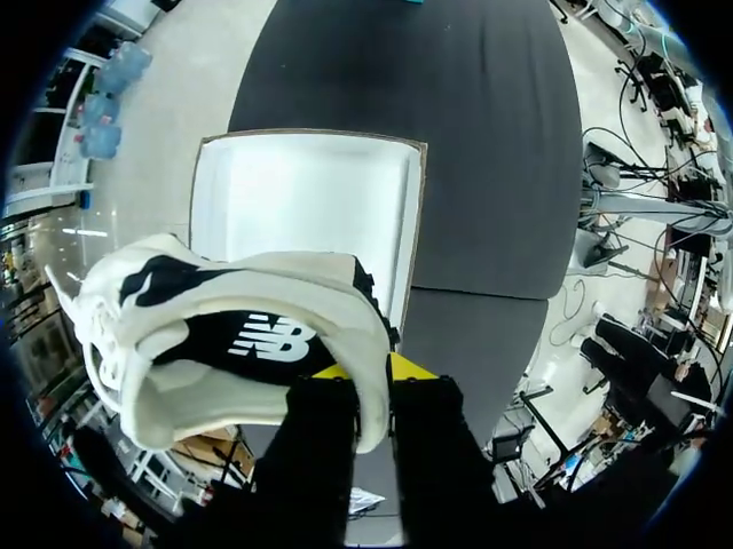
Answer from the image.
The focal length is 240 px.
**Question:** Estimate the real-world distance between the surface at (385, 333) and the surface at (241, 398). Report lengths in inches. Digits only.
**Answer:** 3.5

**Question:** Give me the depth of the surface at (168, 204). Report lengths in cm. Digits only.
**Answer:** 103.2

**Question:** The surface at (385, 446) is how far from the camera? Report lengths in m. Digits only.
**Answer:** 0.504

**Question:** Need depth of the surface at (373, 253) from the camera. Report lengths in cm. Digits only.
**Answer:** 37.3

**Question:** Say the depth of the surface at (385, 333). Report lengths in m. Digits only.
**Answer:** 0.117

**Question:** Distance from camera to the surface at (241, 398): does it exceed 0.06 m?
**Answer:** yep

